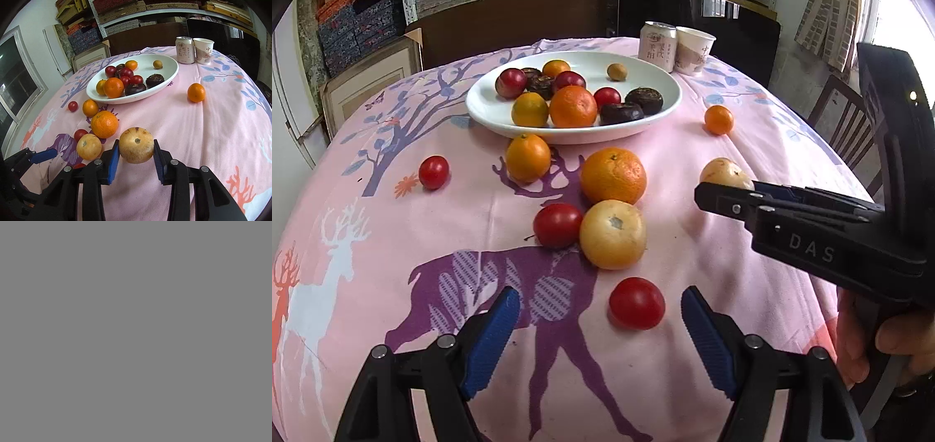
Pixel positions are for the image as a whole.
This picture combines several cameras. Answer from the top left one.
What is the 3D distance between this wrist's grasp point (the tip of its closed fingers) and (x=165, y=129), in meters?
0.056

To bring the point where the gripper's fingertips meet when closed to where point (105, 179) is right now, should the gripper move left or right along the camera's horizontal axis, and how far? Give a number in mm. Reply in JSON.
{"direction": "left", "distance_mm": 24}

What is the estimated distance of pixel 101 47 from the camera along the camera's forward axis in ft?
3.217

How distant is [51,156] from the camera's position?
0.436 ft

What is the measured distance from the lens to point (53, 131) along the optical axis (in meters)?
0.236

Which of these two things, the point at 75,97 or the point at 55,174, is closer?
the point at 55,174

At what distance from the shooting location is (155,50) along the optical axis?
43.1cm

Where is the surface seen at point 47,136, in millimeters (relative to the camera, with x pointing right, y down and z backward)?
(-271, 64, -228)

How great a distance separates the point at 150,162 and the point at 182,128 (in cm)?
7.1

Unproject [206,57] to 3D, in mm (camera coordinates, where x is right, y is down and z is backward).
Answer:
(221, -185, -240)

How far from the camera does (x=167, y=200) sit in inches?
3.53

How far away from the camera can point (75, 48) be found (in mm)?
1137

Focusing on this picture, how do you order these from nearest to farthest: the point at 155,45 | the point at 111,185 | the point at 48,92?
the point at 111,185, the point at 155,45, the point at 48,92

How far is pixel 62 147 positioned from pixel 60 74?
142.6cm

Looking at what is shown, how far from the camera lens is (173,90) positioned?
0.702ft

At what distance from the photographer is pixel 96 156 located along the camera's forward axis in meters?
0.145

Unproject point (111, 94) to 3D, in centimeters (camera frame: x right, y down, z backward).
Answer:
(-5.3, -4.4, -21.3)

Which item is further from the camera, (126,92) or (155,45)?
(155,45)

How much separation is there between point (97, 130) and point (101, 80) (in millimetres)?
141

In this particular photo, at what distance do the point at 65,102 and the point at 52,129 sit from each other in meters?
0.122

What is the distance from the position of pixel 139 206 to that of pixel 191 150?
101mm

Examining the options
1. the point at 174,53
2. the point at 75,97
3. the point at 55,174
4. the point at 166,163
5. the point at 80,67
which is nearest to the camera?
the point at 166,163

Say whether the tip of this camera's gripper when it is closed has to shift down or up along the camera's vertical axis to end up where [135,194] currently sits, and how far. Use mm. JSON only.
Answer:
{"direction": "down", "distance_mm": 63}

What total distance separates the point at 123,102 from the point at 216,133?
0.171 m

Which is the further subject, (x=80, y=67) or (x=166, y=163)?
(x=80, y=67)

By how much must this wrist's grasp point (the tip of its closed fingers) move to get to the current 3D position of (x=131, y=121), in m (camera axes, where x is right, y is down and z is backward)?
(-0.011, -0.026, -0.058)

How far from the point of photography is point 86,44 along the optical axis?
108.2cm
